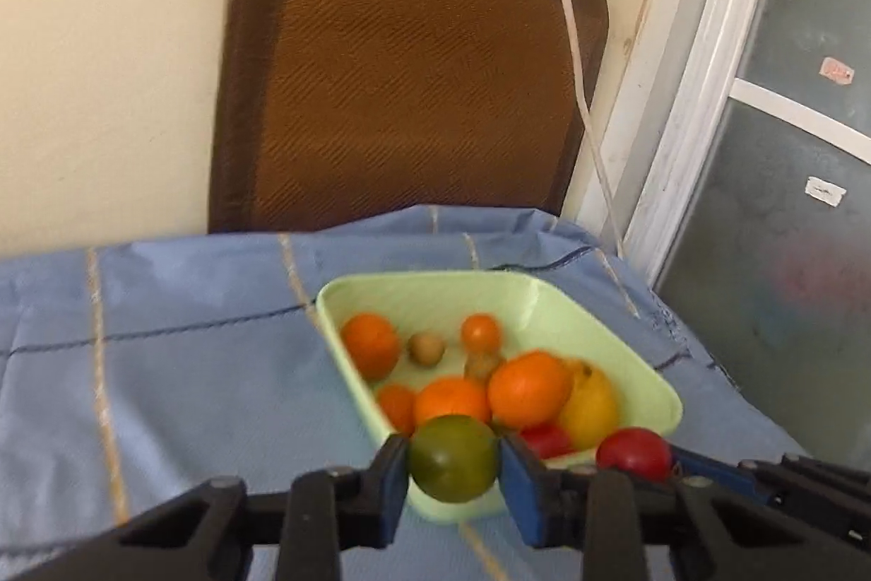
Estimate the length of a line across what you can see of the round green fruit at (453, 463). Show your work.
Actual size ≈ 2.5 cm
Edge pixels: (453, 415), (453, 502)
Size in the image = 502 - 415 = 87 px
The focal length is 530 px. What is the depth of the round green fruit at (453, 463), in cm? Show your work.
Distance from the camera = focal length · actual size / size in the image = 530 · 2.5 / 87 = 15.2 cm
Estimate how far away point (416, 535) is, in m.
0.230
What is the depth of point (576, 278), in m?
0.519
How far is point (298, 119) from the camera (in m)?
0.367
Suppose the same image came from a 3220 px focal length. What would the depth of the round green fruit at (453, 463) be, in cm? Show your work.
Distance from the camera = focal length · actual size / size in the image = 3220 · 2.5 / 87 = 92.5 cm
